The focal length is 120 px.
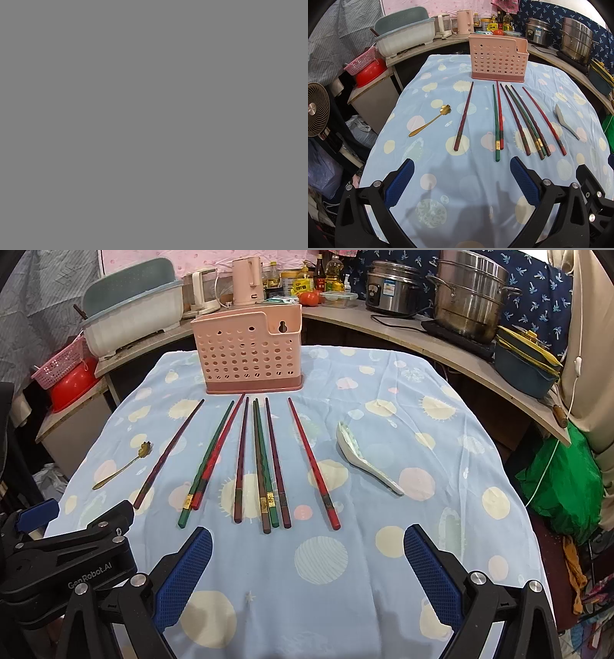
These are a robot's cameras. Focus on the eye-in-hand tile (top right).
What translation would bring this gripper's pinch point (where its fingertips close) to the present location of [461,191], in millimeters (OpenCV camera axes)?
(0, 71, 33)

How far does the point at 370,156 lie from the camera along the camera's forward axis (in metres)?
0.216

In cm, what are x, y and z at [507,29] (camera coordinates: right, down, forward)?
(48.1, -99.1, 85.7)

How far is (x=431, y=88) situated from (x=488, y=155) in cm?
26.7

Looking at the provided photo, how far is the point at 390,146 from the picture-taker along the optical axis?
8.95 inches

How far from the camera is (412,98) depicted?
33.1 cm

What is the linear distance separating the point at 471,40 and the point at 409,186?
15.16 inches

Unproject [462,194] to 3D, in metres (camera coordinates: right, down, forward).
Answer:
(0.002, 0.110, 0.160)

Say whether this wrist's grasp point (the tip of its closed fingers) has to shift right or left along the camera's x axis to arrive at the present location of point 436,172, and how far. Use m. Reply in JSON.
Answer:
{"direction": "left", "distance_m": 0.043}

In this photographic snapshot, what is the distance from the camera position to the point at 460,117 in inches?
10.60

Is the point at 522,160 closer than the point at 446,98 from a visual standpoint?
Yes

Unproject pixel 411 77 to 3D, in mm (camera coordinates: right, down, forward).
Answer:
(-323, -303, 672)

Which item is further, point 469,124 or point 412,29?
point 412,29

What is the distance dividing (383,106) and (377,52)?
41.6cm

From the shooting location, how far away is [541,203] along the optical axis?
0.148 feet

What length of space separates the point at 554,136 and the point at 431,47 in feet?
2.316

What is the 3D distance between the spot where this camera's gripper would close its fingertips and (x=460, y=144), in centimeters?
9.2

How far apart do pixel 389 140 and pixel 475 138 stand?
0.198 m

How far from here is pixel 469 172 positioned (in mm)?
184

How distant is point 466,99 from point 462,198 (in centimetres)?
23.7

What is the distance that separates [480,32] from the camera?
823 millimetres

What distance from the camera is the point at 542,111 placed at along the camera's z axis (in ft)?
0.841

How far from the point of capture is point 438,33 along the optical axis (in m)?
0.749

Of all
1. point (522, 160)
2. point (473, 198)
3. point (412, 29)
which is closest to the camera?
point (473, 198)

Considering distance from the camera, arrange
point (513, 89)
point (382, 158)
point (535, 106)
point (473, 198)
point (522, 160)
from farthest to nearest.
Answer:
1. point (513, 89)
2. point (535, 106)
3. point (382, 158)
4. point (522, 160)
5. point (473, 198)

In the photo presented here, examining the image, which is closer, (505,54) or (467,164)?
(467,164)

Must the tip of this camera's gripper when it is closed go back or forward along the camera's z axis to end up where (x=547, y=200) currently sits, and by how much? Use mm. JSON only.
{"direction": "back", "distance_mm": 85}
